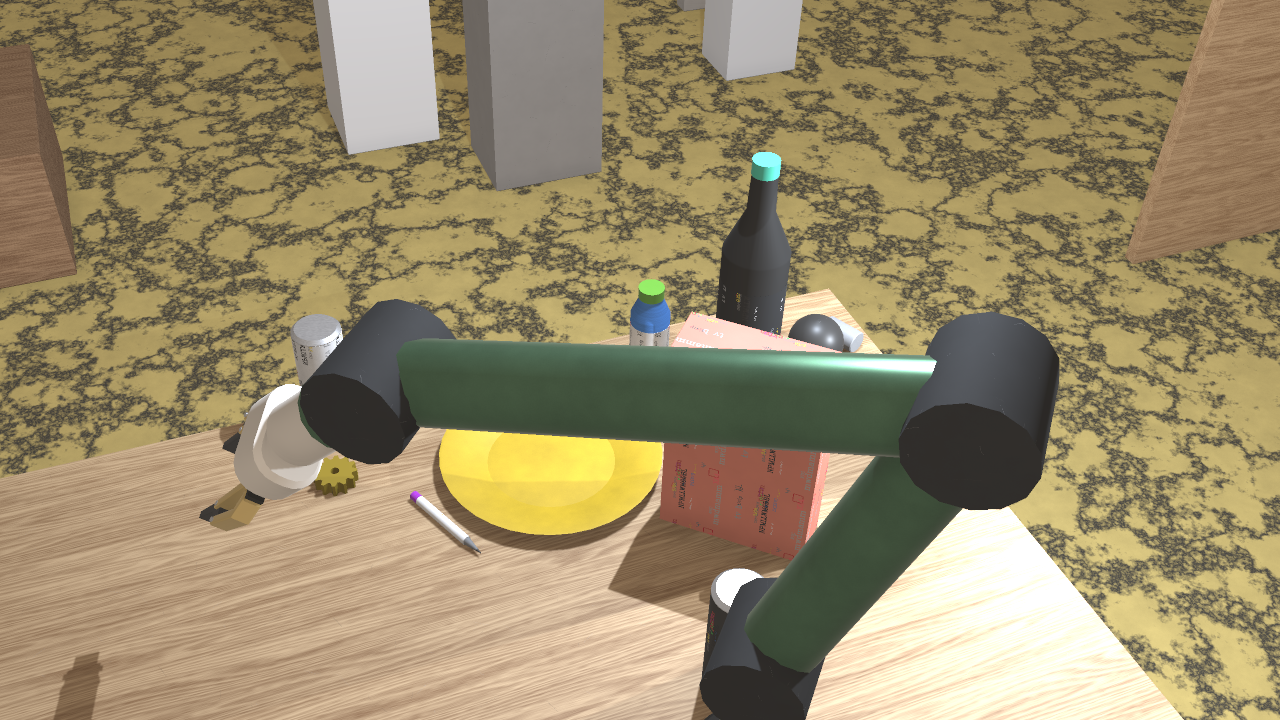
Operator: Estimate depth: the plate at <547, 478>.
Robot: 1.40 m.
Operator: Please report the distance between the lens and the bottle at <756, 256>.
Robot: 1.39 m.
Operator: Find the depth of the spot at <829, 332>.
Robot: 1.52 m.
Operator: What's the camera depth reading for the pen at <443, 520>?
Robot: 1.34 m.
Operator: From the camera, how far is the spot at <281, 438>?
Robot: 1.02 m.
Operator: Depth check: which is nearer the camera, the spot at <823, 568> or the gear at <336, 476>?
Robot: The spot at <823, 568>.
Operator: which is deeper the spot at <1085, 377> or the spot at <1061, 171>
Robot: The spot at <1061, 171>.
